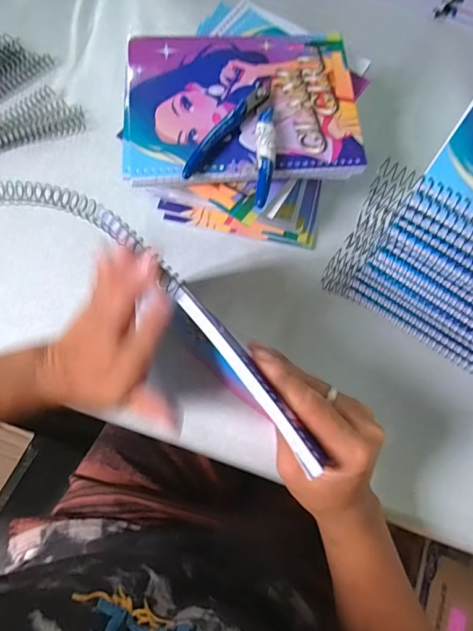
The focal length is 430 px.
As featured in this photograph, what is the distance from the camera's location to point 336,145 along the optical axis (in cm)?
36.3

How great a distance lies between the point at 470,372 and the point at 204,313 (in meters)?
0.27

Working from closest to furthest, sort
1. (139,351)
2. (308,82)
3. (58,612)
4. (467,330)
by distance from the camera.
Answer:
(58,612), (139,351), (467,330), (308,82)

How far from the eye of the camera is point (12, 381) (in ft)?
0.98

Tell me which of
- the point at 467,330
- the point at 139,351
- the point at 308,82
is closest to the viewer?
the point at 139,351

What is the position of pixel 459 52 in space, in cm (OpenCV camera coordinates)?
(25.4, -29.9, 48.8)

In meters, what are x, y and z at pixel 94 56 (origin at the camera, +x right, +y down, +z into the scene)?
(-0.156, -0.284, 0.473)

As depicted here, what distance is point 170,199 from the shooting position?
40.7cm

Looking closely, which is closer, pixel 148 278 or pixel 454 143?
pixel 148 278

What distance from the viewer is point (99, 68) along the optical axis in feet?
1.53

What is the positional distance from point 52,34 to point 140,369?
16.88 inches

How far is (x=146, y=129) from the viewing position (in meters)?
0.36

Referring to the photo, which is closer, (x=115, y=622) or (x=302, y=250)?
(x=115, y=622)

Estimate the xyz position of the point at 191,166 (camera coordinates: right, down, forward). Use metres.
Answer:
(-0.036, -0.120, 0.345)

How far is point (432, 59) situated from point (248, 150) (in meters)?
0.29

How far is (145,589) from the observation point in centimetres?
26.4

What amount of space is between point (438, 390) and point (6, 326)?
0.39m

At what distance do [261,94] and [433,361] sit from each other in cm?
27.9

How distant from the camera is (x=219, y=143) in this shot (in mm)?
356

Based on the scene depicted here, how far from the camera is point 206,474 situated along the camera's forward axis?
0.48 m

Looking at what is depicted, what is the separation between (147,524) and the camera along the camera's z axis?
0.43m

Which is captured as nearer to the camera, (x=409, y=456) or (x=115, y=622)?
(x=115, y=622)

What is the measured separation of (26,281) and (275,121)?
0.27 metres
